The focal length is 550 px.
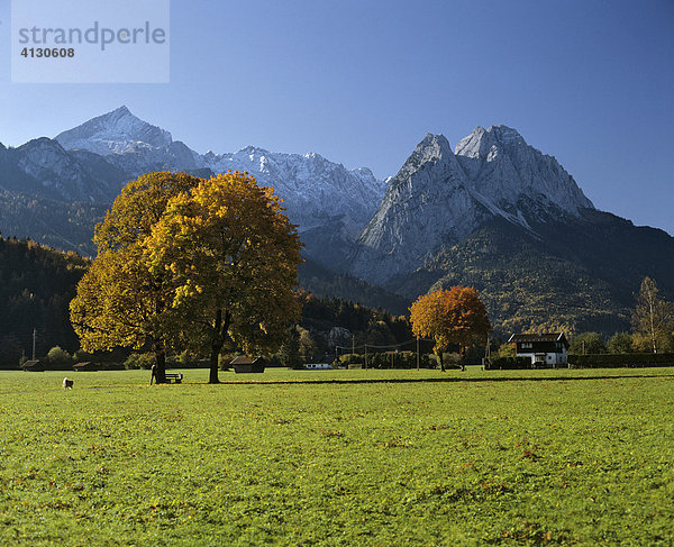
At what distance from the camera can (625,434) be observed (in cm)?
1777

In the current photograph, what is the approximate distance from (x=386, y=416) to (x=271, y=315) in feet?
82.1

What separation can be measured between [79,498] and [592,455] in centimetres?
1276

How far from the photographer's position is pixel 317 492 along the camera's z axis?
483 inches

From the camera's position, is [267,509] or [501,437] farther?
[501,437]

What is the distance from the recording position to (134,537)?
1005cm

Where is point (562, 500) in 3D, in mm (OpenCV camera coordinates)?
(4735, 4770, 11531)

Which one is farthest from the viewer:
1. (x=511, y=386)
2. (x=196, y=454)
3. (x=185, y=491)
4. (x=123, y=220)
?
(x=123, y=220)

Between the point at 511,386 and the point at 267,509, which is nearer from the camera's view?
the point at 267,509

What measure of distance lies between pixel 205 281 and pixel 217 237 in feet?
15.2

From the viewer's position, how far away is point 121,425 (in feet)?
72.1

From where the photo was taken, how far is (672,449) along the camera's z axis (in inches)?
590

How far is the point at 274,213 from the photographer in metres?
50.1

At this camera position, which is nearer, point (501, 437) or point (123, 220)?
point (501, 437)

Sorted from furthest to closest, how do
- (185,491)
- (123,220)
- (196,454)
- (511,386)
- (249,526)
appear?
1. (123,220)
2. (511,386)
3. (196,454)
4. (185,491)
5. (249,526)

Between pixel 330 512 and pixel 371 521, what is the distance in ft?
2.98

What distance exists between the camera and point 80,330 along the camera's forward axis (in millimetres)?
51500

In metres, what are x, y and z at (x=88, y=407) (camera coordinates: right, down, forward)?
(-13.33, 7.16, 29.39)

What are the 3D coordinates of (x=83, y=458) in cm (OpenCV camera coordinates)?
(-722, 528, 1562)

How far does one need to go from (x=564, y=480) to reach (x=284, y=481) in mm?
6529

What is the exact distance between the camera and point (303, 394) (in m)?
37.2

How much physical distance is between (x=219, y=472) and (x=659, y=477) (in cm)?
1046

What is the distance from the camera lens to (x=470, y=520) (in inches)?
422
